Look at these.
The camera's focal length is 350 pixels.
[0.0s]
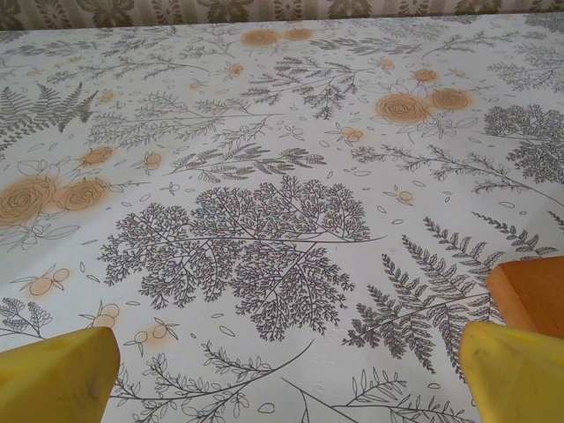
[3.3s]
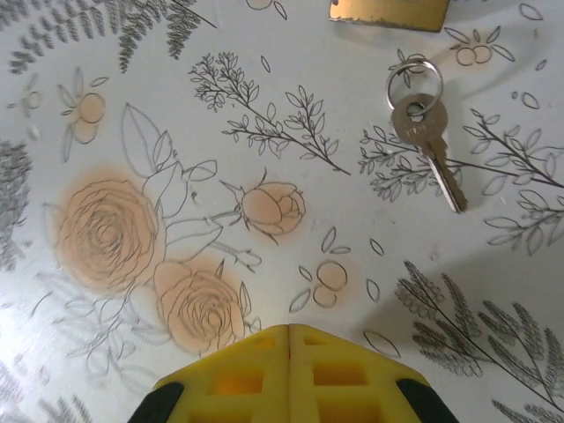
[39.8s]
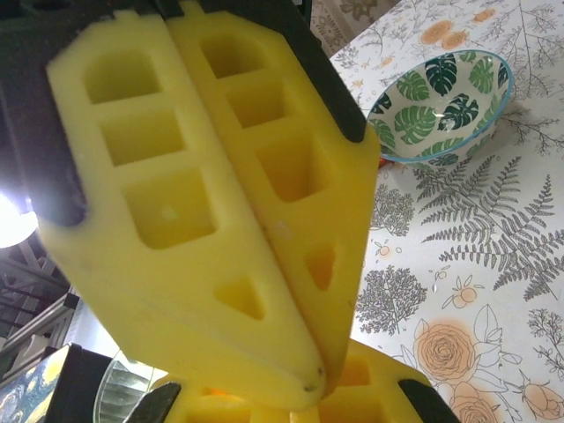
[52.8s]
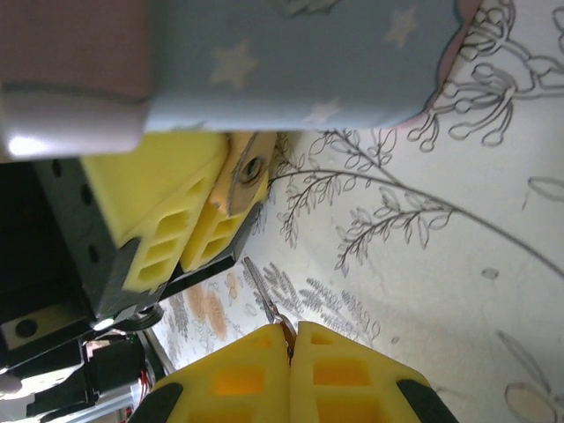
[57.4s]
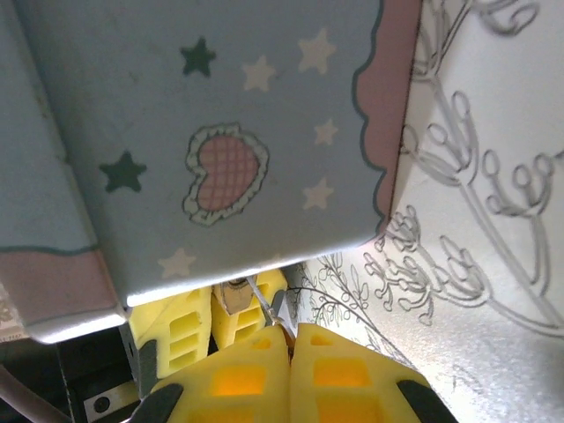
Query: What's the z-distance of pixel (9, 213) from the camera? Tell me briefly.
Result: I'd say 0.049 m.
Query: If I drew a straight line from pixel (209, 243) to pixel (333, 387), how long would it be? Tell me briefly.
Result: They're about 0.034 m apart.
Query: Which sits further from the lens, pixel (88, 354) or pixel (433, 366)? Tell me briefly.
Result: Pixel (88, 354) is more distant.
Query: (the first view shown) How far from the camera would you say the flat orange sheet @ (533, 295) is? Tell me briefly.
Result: Roughly 0.153 m from the viewpoint.
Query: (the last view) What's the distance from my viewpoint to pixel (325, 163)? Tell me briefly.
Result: Depth: 0.066 m.
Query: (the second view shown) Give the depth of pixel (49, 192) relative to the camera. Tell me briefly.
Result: Somewhere near 0.119 m.
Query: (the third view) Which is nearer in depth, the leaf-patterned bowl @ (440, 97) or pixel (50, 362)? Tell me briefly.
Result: The leaf-patterned bowl @ (440, 97) is closer to the camera.
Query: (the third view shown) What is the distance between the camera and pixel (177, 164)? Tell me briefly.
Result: That's 0.046 m.
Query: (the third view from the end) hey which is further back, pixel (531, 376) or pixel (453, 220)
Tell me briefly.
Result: Pixel (453, 220) is more distant.
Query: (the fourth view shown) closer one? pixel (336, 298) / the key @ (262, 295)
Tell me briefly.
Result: Pixel (336, 298) is nearer the lens.
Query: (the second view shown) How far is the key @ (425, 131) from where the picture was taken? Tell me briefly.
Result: That's 0.094 m.
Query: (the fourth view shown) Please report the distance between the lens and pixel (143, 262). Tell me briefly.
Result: Close to 0.101 m.
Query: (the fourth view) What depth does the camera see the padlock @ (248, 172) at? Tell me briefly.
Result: Estimated at 0.098 m.
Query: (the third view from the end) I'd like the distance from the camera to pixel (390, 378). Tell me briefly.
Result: It's 0.063 m away.
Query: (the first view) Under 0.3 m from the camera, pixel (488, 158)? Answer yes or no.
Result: yes
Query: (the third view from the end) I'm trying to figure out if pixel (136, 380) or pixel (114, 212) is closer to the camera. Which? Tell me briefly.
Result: Pixel (114, 212) is in front.
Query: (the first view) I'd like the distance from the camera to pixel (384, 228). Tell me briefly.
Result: I'd say 0.200 m.
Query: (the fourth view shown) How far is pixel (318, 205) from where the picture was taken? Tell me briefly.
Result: I'd estimate 0.112 m.
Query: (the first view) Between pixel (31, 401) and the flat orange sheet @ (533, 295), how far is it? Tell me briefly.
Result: About 0.182 m.
